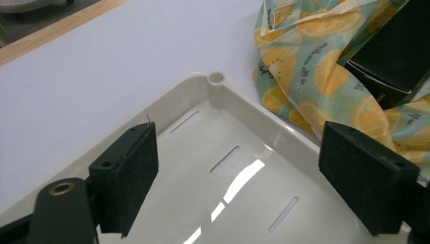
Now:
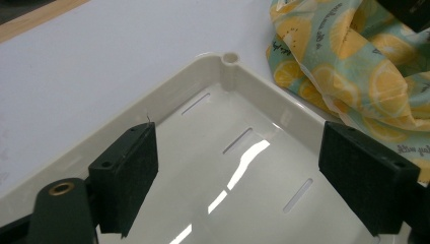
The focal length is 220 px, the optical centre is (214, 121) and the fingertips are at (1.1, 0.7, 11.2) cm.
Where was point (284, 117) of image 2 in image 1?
[273, 137]
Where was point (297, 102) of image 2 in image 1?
[286, 125]
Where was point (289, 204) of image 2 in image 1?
[275, 223]
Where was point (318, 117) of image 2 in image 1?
[308, 141]
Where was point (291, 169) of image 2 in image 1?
[278, 187]
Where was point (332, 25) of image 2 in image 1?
[317, 63]
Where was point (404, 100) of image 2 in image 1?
[386, 138]
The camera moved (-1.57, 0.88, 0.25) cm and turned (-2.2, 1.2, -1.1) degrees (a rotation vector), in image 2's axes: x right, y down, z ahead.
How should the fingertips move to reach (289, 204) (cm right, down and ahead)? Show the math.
Same point in image 1: (275, 223)
Lens distortion: small
With the camera's turn undone = (275, 223) rotated by (2.2, -1.2, 1.1) degrees = (267, 213)
Shift in x = 267 - 289 = -22 px
Pixels from centre = 267 - 214 = 53 px
Depth = (focal length * move right - pixels from centre * move ahead) / shift = (220 * (-1.57) - 53 * 0.25) / (-22) = (-345.4 - 13.25) / (-22) = -358.65 / (-22) = 16.3 cm
Right of the camera = (x - centre x) * depth / focal length = (289 - 214) * 16.3 / 220 = 5.6 cm
Down from the camera = (y - centre y) * depth / focal length = (204 - 121) * 16.3 / 220 = 6.1 cm
From the fingertips = (right, down, depth) - fingertips = (5.6, 6.1, 16.3) - (1.1, 0.7, 11.2) = (4.5, 5.4, 5.1) cm
If I closed now, would that point be between the fingertips? no
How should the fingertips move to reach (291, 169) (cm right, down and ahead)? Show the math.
Same point in image 1: (278, 187)
Lens distortion: small
With the camera's turn undone = (278, 187) rotated by (2.2, -1.2, 1.1) degrees = (271, 179)
Shift in x = 271 - 291 = -20 px
Pixels from centre = 271 - 214 = 57 px
Depth = (focal length * move right - pixels from centre * move ahead) / shift = (220 * (-1.57) - 57 * 0.25) / (-20) = (-345.4 - 14.25) / (-20) = -359.65 / (-20) = 18.0 cm
Right of the camera = (x - centre x) * depth / focal length = (291 - 214) * 18.0 / 220 = 6.3 cm
Down from the camera = (y - centre y) * depth / focal length = (169 - 121) * 18.0 / 220 = 3.9 cm
From the fingertips = (right, down, depth) - fingertips = (6.3, 3.9, 18.0) - (1.1, 0.7, 11.2) = (5.2, 3.2, 6.8) cm
If I closed now, would that point be between the fingertips? no
